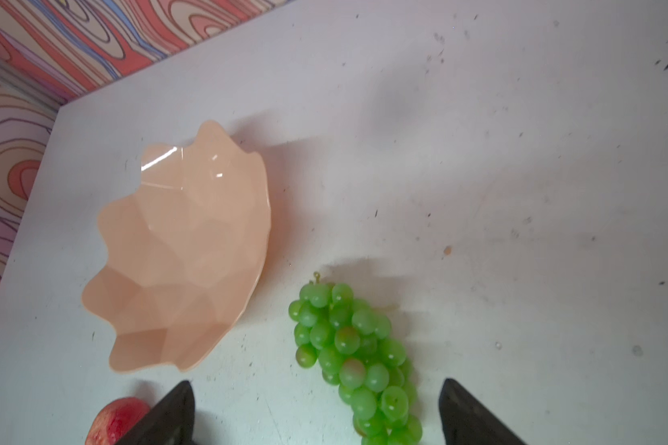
Shift needed to aim at the small red apple at (125,411), excluding any forward motion, in inches? Answer in JSON. Positive means right and down.

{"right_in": -7.9, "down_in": 7.8}

If the gripper were to line up with the fruit bowl at (184,233), would it shift left or right? Answer in JSON.

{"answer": "left"}

